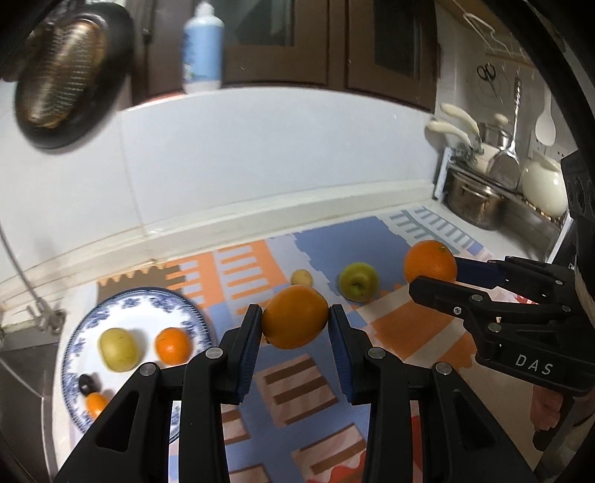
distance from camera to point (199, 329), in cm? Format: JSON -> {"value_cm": 22.0}
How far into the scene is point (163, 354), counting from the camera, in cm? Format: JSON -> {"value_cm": 17.6}
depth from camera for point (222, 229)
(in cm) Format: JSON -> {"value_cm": 35.9}
